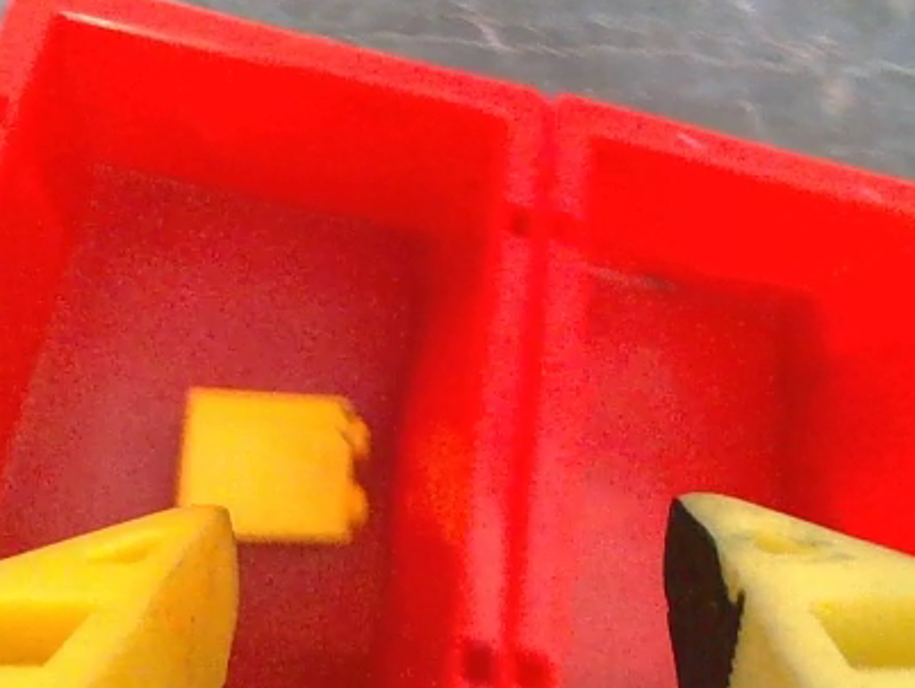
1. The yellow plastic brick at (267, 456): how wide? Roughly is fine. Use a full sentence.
A grasp on the yellow plastic brick at (267, 456) requires a jaw opening of about 0.04 m.
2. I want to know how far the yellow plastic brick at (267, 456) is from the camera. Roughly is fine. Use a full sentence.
The depth of the yellow plastic brick at (267, 456) is 0.21 m.
